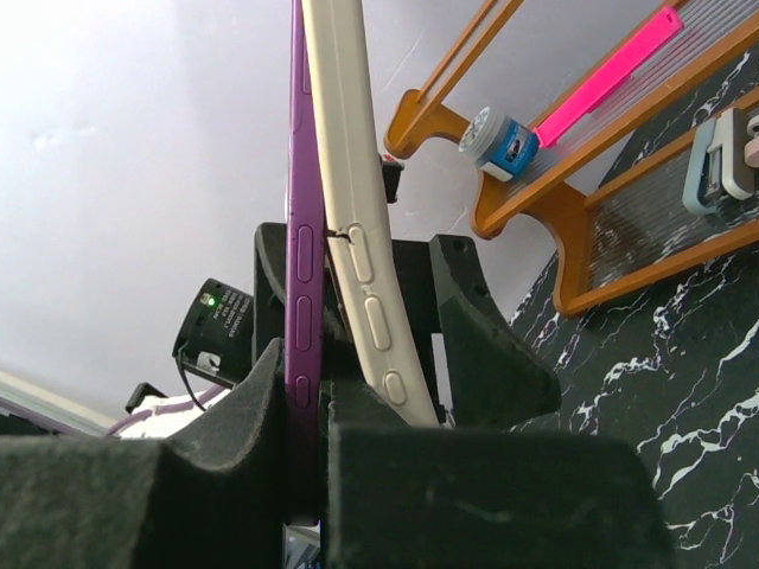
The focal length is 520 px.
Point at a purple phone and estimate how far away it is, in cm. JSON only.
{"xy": [305, 206], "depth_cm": 10.3}
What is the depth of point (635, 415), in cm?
47.9
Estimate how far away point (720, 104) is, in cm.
57.2
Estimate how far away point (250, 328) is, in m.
0.308
